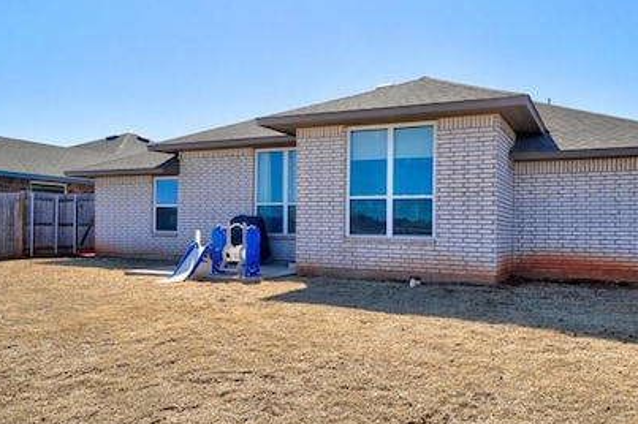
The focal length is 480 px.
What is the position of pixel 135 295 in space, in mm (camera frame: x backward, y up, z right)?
(-8169, -1258, -2797)

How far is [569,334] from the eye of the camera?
4.88 m

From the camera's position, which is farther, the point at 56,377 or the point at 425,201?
the point at 425,201

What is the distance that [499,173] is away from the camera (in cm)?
801

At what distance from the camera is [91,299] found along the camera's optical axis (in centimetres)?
778

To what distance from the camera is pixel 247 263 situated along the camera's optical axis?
31.7 ft

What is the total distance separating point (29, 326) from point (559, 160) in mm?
8683

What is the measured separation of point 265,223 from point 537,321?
7.73 m

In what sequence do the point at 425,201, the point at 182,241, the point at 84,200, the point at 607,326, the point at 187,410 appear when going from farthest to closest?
1. the point at 84,200
2. the point at 182,241
3. the point at 425,201
4. the point at 607,326
5. the point at 187,410

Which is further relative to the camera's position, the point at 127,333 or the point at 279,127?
the point at 279,127

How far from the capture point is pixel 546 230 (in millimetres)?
9103

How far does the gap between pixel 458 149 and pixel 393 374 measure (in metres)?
5.13

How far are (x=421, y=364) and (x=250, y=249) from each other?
19.5 feet

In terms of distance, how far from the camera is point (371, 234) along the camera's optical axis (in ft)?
29.6

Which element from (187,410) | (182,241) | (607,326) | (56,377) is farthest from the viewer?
(182,241)

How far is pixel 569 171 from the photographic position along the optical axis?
884 centimetres

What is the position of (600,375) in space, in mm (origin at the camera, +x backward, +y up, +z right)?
(-3618, -1282, 2204)

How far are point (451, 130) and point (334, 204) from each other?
264 cm

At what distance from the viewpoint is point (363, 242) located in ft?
29.7

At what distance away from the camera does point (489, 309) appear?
624cm

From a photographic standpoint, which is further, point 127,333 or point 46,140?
point 46,140

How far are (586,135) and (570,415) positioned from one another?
313 inches

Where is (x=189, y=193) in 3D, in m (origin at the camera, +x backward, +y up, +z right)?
(-13.28, 0.52, -3.32)
